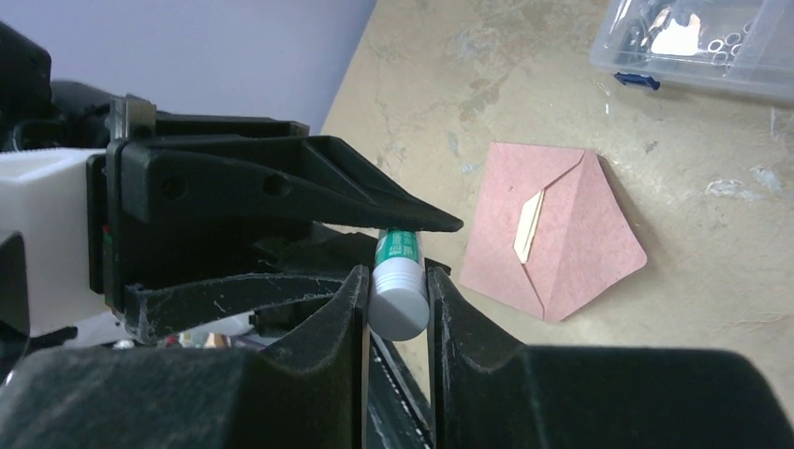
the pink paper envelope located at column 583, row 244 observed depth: 36.2 cm.
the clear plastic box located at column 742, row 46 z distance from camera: 25.5 cm.
